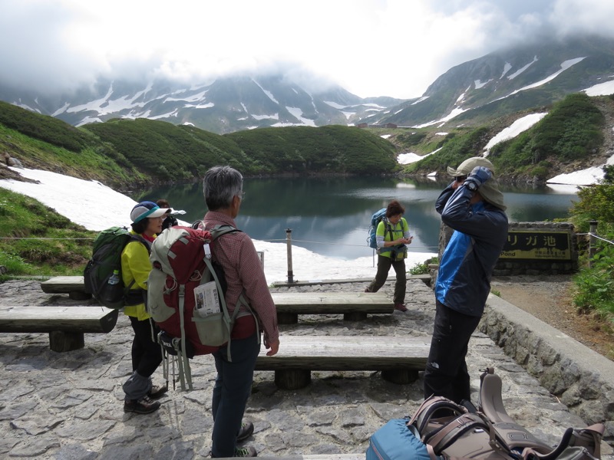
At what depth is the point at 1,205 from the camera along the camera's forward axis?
11.1 meters

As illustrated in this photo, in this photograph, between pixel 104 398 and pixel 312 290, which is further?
pixel 312 290

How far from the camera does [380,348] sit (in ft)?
12.2

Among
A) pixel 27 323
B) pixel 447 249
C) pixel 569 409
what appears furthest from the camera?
pixel 27 323

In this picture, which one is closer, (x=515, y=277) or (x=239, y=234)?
(x=239, y=234)

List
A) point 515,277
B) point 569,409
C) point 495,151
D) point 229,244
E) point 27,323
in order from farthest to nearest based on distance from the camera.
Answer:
point 495,151, point 515,277, point 27,323, point 569,409, point 229,244

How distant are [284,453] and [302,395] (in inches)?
33.0

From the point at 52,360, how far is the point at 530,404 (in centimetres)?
502

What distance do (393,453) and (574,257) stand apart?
860cm

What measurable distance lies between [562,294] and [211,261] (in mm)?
7021

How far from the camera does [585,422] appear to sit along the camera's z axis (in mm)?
3172

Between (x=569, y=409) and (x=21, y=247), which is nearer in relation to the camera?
(x=569, y=409)

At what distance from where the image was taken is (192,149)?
73.9 metres

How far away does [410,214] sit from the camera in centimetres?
3197

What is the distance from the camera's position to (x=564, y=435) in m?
1.33

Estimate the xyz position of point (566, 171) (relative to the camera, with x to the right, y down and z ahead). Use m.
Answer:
(37.41, -8.48, 54.66)

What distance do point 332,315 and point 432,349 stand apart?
10.9ft

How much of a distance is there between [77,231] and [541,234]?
43.4 ft

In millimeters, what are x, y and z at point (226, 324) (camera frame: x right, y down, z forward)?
(-445, 526, 2102)

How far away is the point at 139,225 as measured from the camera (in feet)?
10.6

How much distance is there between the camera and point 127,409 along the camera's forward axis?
3.28 meters

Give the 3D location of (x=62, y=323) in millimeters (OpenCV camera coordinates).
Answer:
(-2803, 1078, 4340)

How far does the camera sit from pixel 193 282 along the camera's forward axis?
2.10 metres
